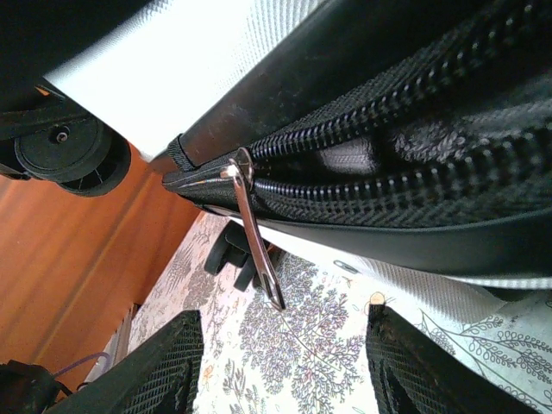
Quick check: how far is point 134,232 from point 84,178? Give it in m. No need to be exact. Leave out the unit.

0.54

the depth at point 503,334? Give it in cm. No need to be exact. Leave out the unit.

13

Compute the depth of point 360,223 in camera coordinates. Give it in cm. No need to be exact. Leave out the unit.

7

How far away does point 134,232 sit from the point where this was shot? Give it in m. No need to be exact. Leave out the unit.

0.73

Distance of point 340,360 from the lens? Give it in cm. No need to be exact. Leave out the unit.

19

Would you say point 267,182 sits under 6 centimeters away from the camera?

no

